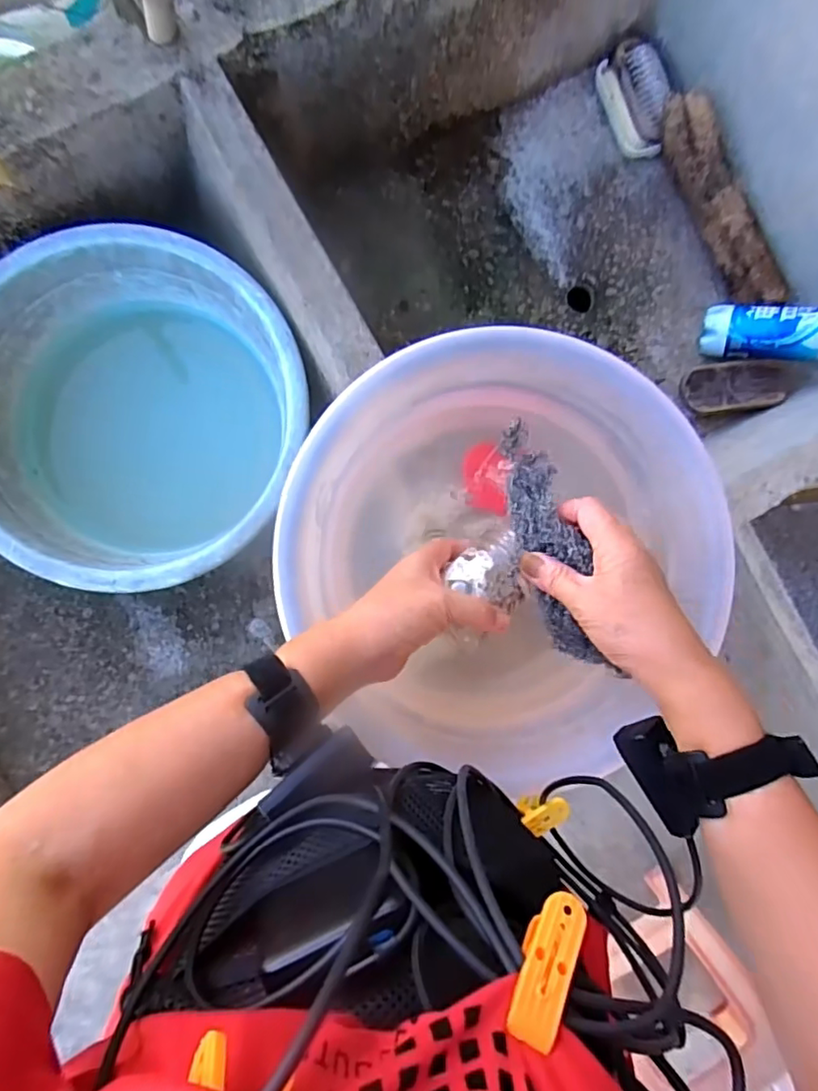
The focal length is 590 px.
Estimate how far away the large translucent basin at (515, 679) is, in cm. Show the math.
Edges: (512, 327), (512, 798)
Physical span across the view ~ 39.6 cm
Apparent span = 798 - 327 = 471 px
Distance from the camera = focal length * physical span / apparent span = 590 * 39.6 / 471 = 49.6 cm
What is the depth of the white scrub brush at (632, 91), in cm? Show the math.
Edges: (617, 46), (659, 153)
Physical span across the view ~ 14.7 cm
Apparent span = sqrt((659 - 617)**2 + (153 - 46)**2) = 115 px
Distance from the camera = focal length * physical span / apparent span = 590 * 14.7 / 115 = 75.4 cm
